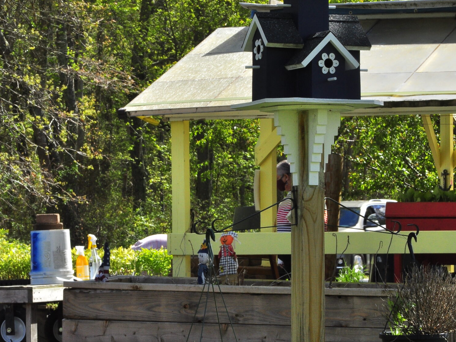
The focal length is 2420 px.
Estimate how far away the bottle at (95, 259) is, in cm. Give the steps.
Edge pixels: (91, 234), (94, 279)
True size: about 29.3 cm
Apparent size = sqrt((94 - 91)^2 + (279 - 234)^2) = 45 px
Depth = focal length * true size / apparent size = 2420 * 29.3 / 45 = 1575.7 cm
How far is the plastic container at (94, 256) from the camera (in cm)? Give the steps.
Edge pixels: (92, 234), (94, 279)
True size: about 29.0 cm
Apparent size = sqrt((94 - 92)^2 + (279 - 234)^2) = 45 px
Depth = focal length * true size / apparent size = 2420 * 29.0 / 45 = 1559.6 cm
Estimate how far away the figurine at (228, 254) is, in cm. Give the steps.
Edge pixels: (227, 232), (228, 284)
True size: about 31.6 cm
Apparent size = sqrt((228 - 227)^2 + (284 - 232)^2) = 52 px
Depth = focal length * true size / apparent size = 2420 * 31.6 / 52 = 1470.6 cm
